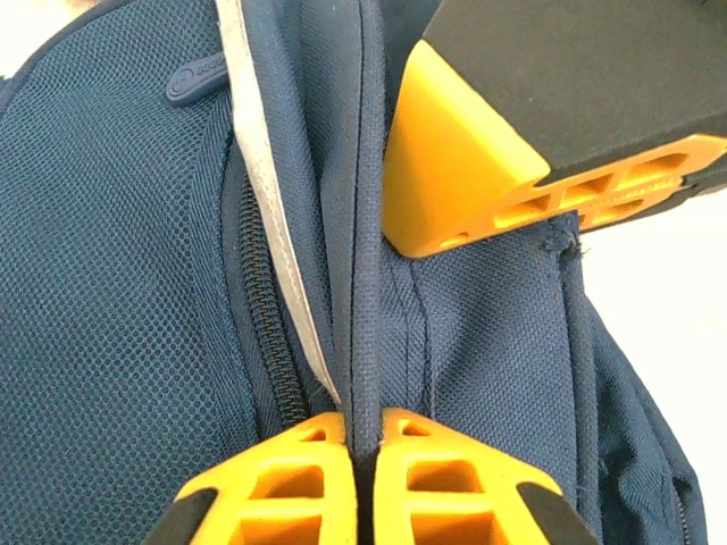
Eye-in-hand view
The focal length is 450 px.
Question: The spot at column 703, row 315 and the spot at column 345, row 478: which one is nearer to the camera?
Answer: the spot at column 345, row 478

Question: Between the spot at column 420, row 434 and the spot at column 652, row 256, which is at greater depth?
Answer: the spot at column 652, row 256

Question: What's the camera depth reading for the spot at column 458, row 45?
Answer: around 70 mm

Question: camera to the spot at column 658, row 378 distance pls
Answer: around 254 mm

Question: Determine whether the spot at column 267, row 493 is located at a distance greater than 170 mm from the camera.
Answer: nope

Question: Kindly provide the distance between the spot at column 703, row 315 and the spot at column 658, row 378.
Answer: around 61 mm

